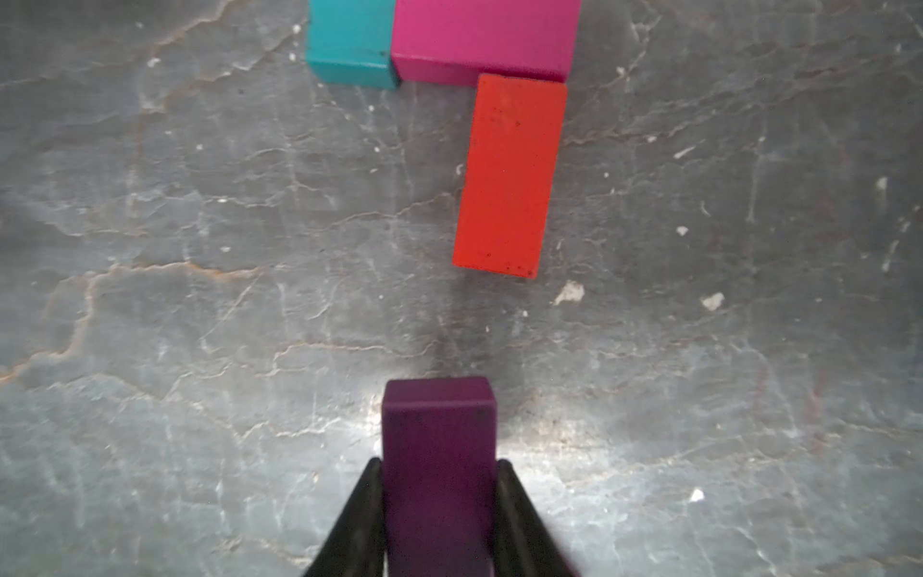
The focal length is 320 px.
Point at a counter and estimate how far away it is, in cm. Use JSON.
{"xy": [149, 349], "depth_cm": 14.3}
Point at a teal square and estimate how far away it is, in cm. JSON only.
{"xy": [349, 44], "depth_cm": 11.1}
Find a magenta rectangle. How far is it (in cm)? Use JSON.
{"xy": [484, 34], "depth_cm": 10.7}
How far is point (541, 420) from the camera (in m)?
0.130
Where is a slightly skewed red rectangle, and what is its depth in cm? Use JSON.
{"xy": [506, 175], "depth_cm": 10.9}
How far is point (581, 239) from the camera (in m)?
0.123
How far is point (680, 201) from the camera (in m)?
0.119
